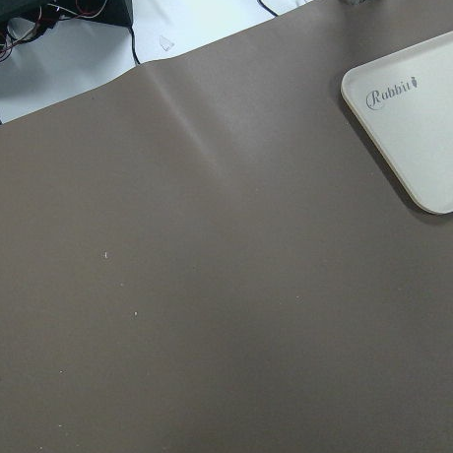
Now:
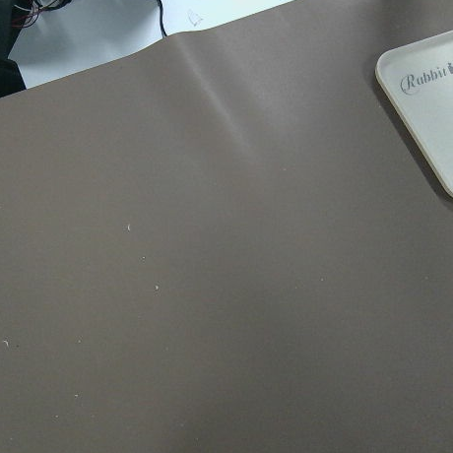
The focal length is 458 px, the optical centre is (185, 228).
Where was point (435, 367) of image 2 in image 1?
[413, 377]
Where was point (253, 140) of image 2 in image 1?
[225, 163]
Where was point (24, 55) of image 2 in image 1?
[0, 88]
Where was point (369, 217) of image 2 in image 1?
[341, 232]
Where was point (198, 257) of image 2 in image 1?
[175, 281]
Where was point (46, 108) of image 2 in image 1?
[21, 142]
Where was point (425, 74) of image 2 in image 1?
[390, 89]
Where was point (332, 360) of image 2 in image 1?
[311, 376]
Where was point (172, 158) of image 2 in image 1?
[146, 184]
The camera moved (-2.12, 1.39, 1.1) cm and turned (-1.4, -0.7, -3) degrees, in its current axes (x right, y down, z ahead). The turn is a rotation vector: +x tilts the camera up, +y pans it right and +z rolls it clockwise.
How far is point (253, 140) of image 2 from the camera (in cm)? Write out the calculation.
Same point in image 1: (225, 163)
Lens distortion: small
Without the rotation = (225, 163) rotated by (1.4, 0.7, 3) degrees = (234, 154)
Disparity in x = 234 - 253 = -19 px
Pixels from centre = 234 - 185 = 49 px
Depth = (focal length × move right - pixels from centre × move ahead) / disparity = (458 × (-2.12) - 49 × 1.1) / (-19) = (-970.96 - 53.9) / (-19) = -1024.86 / (-19) = 53.9 cm
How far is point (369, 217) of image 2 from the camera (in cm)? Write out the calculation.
Same point in image 1: (341, 232)
Lens distortion: small
Without the rotation = (341, 232) rotated by (1.4, 0.7, 3) degrees = (347, 229)
Disparity in x = 347 - 369 = -22 px
Pixels from centre = 347 - 185 = 162 px
Depth = (focal length × move right - pixels from centre × move ahead) / disparity = (458 × (-2.12) - 162 × 1.1) / (-22) = (-970.96 - 178.2) / (-22) = -1149.16 / (-22) = 52.2 cm
